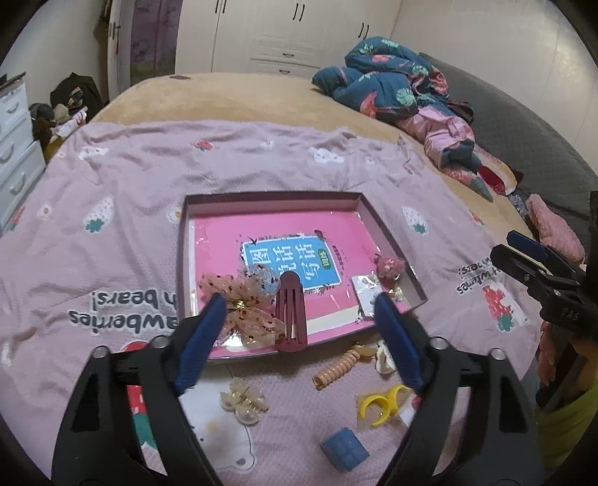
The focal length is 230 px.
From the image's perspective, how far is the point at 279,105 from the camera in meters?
0.80

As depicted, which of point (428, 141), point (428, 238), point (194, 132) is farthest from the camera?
point (428, 141)

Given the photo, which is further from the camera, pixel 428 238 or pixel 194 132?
pixel 194 132

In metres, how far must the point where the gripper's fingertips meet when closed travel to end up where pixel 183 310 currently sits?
0.15

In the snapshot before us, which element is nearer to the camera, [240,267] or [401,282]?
[240,267]

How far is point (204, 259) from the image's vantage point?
282 mm

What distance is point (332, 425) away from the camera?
0.18 metres

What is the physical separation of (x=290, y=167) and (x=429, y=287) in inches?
13.60

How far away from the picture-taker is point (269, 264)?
299mm

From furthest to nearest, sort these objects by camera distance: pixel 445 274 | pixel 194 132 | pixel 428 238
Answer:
pixel 194 132, pixel 428 238, pixel 445 274

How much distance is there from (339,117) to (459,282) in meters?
0.78

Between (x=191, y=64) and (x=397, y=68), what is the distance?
1994 millimetres

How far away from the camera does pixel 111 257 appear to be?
0.759 feet

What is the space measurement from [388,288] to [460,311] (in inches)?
5.98

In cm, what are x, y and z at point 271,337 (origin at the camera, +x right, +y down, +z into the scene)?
(-2.7, 9.7, 20.9)

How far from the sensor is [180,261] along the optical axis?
240 millimetres

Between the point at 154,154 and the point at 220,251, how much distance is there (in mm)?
289

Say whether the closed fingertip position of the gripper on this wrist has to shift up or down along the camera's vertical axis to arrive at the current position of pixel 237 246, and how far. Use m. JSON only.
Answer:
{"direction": "up", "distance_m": 0.024}

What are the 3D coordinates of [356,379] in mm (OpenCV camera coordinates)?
(66, 161, 221)

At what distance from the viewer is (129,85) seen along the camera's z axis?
6.514ft

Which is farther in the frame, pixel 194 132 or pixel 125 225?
pixel 194 132

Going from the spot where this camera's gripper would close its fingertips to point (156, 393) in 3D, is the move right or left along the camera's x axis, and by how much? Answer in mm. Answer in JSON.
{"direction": "left", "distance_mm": 43}

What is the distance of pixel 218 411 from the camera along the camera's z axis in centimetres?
16.7

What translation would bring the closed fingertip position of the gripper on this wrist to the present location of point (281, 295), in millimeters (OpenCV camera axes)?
(-19, 30, 125)

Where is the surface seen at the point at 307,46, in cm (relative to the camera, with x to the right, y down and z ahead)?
(9.8, -208.5, 186.3)

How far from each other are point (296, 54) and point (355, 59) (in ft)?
4.50

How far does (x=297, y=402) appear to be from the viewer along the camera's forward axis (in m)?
0.19
